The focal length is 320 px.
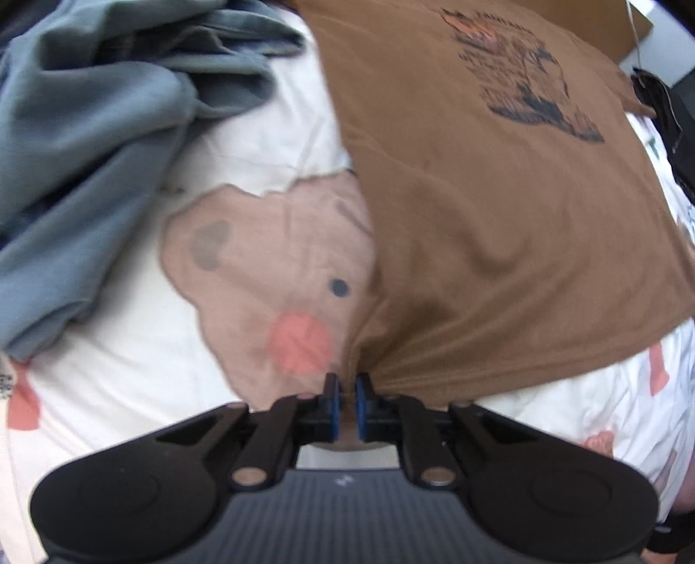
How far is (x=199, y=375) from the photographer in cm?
16.7

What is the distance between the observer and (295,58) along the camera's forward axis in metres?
0.211

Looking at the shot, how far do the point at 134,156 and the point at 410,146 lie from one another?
183 mm

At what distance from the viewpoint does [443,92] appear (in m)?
0.232

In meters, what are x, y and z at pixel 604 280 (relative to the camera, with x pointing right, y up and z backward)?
(0.238, 0.023, -0.224)

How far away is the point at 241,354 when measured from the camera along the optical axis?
17.4 centimetres

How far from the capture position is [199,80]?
0.567 feet

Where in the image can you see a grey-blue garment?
[87,143]

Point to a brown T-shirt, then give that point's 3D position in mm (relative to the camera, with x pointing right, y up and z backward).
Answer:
(499,208), at (117, 73, -216)

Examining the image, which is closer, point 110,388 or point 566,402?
point 110,388

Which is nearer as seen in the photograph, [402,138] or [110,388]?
[110,388]

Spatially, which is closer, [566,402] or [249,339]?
[249,339]

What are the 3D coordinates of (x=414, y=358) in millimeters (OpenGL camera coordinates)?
(39, -30, -178)

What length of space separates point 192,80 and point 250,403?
225mm

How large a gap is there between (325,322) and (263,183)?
0.101 m

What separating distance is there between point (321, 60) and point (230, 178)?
0.445 ft

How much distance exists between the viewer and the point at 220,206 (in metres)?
0.189

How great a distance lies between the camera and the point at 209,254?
0.182 m

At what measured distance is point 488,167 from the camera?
0.222 metres
